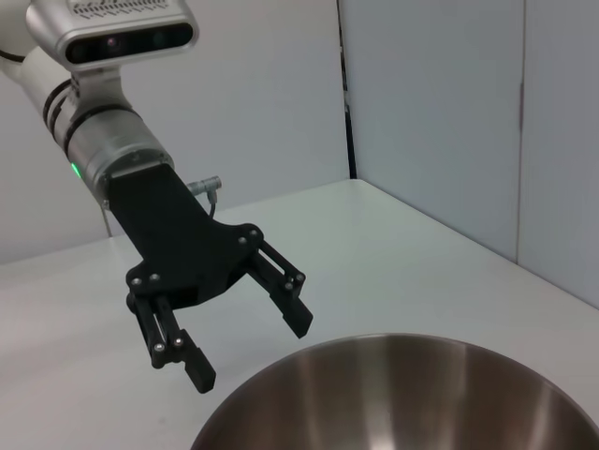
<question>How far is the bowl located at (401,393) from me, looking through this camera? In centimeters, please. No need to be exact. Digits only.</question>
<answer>39</answer>
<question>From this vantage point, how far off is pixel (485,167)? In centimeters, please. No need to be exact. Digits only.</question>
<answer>65</answer>
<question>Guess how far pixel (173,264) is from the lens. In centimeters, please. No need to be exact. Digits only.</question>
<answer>33</answer>
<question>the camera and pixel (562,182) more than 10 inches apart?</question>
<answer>Yes.</answer>
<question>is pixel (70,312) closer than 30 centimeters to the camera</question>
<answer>No.</answer>
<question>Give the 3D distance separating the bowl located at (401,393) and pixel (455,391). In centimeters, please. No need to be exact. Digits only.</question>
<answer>4</answer>
